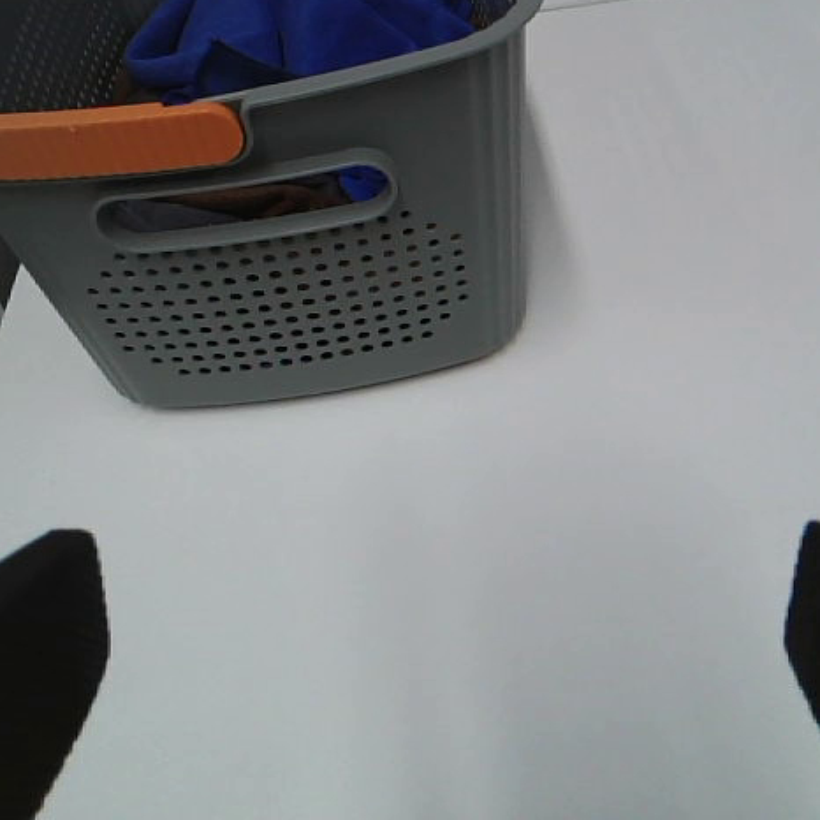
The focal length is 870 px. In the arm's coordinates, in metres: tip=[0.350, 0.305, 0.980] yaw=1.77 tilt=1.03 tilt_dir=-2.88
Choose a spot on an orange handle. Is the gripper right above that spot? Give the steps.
Orange handle: pixel (53, 138)
Going straight down, the gripper lands: below the picture
Error right in the picture ≈ -0.145 m
Error up in the picture ≈ 0.205 m
Picture right, in the arm's axes = (cos(yaw), sin(yaw)) = (cos(1.77), sin(1.77)) = (-0.198, 0.980)
Picture up, in the arm's axes = (-sin(yaw), cos(yaw)) = (-0.980, -0.198)
Move = error right × picture right + error up × picture up = -0.145 × (-0.198, 0.980) + 0.205 × (-0.980, -0.198) = (-0.172, -0.183) m
Goal = tip + move = (0.350, 0.305) + (-0.172, -0.183) = (0.178, 0.122) m
Length of the move = √((-0.172)² + (-0.183)²) = 0.251 m
Lined up (within 0.02 m)? 0.251 ≥ 0.02, so no
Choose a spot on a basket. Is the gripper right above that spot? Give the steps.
Basket: pixel (310, 292)
Going straight down, the gripper lands: below the picture
Error right in the picture ≈ -0.076 m
Error up in the picture ≈ 0.218 m
Picture right, in the arm's axes = (cos(yaw), sin(yaw)) = (cos(1.77), sin(1.77)) = (-0.198, 0.980)
Picture up, in the arm's axes = (-sin(yaw), cos(yaw)) = (-0.980, -0.198)
Move = error right × picture right + error up × picture up = -0.076 × (-0.198, 0.980) + 0.218 × (-0.980, -0.198) = (-0.199, -0.118) m
Goal = tip + move = (0.350, 0.305) + (-0.199, -0.118) = (0.151, 0.187) m
Length of the move = √((-0.199)² + (-0.118)²) = 0.231 m
Lined up (within 0.02 m)? 0.231 ≥ 0.02, so no
